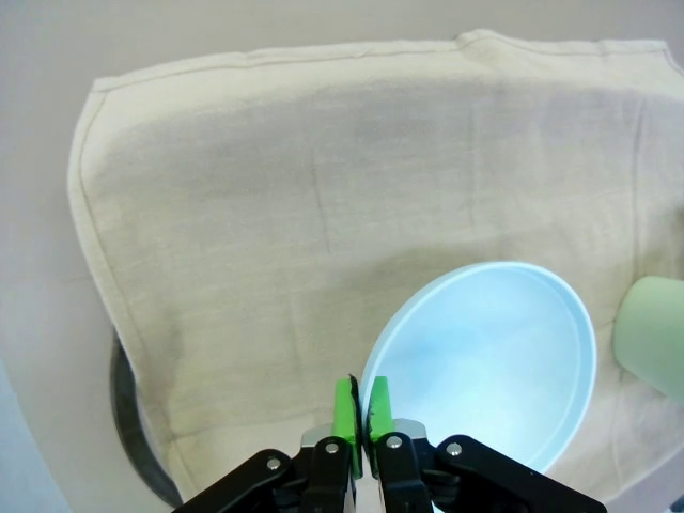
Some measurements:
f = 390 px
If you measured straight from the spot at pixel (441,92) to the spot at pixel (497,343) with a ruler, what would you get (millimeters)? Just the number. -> 124
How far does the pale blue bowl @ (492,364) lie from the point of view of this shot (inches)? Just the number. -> 6.4
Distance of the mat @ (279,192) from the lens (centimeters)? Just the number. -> 16.9
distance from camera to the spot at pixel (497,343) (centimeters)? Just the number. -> 16.0
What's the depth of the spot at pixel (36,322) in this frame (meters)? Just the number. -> 0.157
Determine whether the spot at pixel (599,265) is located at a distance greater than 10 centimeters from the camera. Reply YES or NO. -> YES
